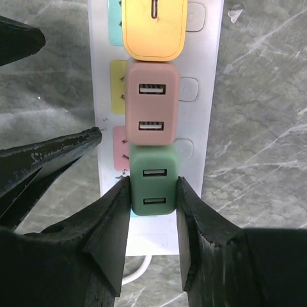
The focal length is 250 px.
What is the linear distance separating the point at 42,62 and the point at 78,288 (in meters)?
0.163

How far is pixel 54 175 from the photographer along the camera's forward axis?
0.119 meters

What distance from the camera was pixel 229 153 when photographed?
0.706ft

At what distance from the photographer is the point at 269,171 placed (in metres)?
0.224

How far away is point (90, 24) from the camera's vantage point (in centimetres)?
14.6

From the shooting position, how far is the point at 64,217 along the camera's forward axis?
0.235 metres

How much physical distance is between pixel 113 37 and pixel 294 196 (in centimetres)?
21.4

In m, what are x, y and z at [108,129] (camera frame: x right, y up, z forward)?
(-0.030, 0.017, 0.170)

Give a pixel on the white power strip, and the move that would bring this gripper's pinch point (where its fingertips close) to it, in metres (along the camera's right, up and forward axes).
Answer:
[205, 128], offset (0.036, 0.035, 0.024)

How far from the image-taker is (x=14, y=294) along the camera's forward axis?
0.128 feet

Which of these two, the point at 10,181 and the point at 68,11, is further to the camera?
the point at 68,11

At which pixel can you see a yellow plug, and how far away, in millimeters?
(154, 25), 107 millimeters

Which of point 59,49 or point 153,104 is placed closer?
point 153,104

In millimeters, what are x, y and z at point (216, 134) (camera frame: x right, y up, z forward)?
(52, 16, 207)

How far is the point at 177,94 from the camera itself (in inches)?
4.65

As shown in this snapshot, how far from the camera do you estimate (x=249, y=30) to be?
175mm

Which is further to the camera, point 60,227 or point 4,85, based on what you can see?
point 4,85

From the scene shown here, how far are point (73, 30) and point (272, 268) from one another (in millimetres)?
185

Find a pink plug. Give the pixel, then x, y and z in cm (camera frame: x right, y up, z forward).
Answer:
[152,105], at (0.0, 2.3, 11.9)

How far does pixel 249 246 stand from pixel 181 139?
0.473 ft

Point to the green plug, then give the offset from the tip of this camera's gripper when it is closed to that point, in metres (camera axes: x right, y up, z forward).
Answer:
(154, 177), offset (0.001, 0.005, -0.018)
